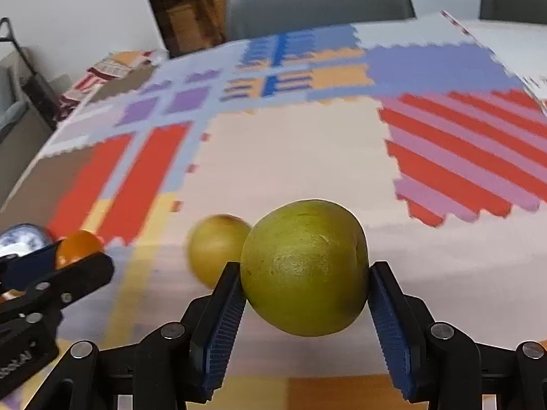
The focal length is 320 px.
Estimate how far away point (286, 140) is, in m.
0.309
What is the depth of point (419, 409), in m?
0.132
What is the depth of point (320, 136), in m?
0.305
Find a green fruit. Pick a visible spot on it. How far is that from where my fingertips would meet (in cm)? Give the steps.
Where the fingertips would meet: at (309, 272), depth ~ 12.9 cm
Green fruit: at (306, 255), depth ~ 9.6 cm
Forward = object depth - fingertip depth = 9.6 - 12.9 = -3.3 cm
Right of the fingertips ~ -0.1 cm
Down from the fingertips ~ -1.4 cm
Distance = sqrt(forward**2 + right**2 + down**2) = sqrt((-3.3)**2 + (-0.1)**2 + (-1.4)**2) = 3.6 cm
